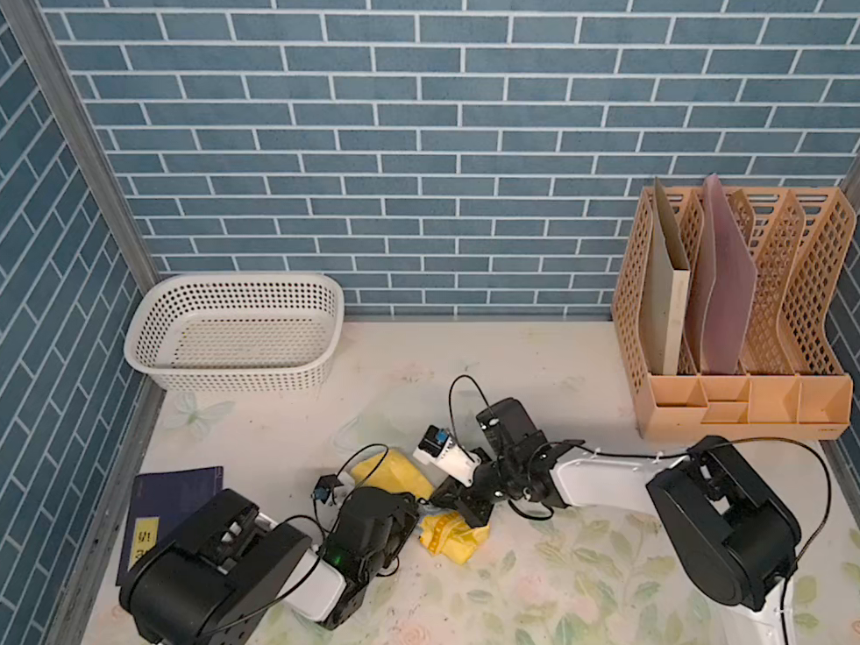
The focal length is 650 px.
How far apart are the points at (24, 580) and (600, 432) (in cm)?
85.6
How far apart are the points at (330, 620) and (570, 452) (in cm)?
33.0
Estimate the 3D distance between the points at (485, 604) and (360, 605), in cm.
20.1
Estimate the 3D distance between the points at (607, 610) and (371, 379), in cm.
54.0
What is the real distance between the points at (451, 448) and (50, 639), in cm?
62.1
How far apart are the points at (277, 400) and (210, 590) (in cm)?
63.8
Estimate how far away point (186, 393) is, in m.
1.11
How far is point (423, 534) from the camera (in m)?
0.92
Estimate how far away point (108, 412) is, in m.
1.06
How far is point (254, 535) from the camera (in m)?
0.57
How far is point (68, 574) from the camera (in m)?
0.95
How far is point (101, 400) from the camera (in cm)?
104.4
